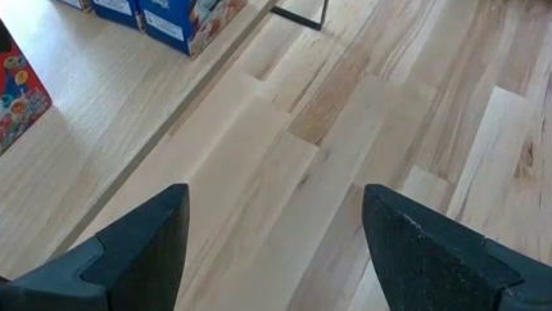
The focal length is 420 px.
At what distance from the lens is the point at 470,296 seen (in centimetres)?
6.8

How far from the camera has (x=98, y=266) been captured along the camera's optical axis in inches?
2.46

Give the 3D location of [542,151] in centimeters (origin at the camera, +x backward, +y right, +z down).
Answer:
(-44.3, 27.1, -0.5)

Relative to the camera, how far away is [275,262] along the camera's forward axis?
37.1 centimetres

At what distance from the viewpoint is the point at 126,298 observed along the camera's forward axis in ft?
0.21

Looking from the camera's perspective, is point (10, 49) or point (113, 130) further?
point (113, 130)

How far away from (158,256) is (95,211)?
0.18 meters

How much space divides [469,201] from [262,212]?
7.74 inches

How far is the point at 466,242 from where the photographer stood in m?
0.08

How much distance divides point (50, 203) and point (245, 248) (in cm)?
18.6

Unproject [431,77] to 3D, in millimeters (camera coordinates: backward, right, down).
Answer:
(-484, 177, -89)

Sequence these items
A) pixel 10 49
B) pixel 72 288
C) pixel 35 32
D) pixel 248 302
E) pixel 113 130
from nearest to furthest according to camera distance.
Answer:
1. pixel 72 288
2. pixel 10 49
3. pixel 113 130
4. pixel 35 32
5. pixel 248 302

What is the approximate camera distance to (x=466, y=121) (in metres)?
0.46

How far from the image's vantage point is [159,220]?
0.08 meters

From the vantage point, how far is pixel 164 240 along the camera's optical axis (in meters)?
0.08

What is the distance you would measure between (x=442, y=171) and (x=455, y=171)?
0.042 ft

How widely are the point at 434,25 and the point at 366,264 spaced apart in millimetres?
322

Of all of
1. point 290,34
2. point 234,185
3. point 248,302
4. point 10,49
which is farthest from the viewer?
point 290,34

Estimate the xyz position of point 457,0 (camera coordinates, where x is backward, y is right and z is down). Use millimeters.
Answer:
(-551, 237, -203)

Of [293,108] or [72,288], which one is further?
[293,108]

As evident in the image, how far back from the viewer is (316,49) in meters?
0.50

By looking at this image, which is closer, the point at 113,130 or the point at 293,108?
the point at 113,130

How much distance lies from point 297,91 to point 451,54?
0.20 meters
